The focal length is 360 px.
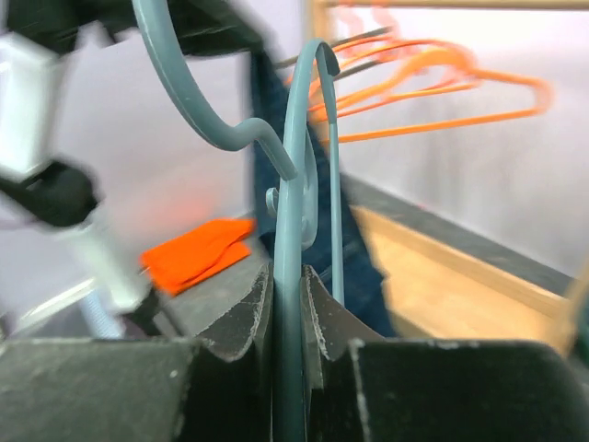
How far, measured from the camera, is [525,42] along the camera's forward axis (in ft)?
2.204

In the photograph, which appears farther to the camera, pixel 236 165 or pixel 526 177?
pixel 236 165

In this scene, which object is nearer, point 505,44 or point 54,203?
point 54,203

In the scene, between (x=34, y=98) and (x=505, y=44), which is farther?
(x=505, y=44)

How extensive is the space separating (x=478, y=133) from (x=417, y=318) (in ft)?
1.455

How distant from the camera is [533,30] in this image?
0.654m

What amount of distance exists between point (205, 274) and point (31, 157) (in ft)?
1.630

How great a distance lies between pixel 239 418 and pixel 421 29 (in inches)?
37.14

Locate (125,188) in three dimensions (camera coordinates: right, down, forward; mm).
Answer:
(-424, -85, 906)

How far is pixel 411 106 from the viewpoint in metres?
0.926

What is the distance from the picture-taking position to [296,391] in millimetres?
99

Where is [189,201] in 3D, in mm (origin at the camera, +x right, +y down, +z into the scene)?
(-300, -60, 1041)

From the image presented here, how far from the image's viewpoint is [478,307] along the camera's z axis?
738mm

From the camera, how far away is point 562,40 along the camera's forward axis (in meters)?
0.627

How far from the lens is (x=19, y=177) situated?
467 millimetres

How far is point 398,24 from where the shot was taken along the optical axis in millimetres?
849

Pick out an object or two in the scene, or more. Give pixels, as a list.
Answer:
- skirt [359, 267]

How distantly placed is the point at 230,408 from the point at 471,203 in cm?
98.7
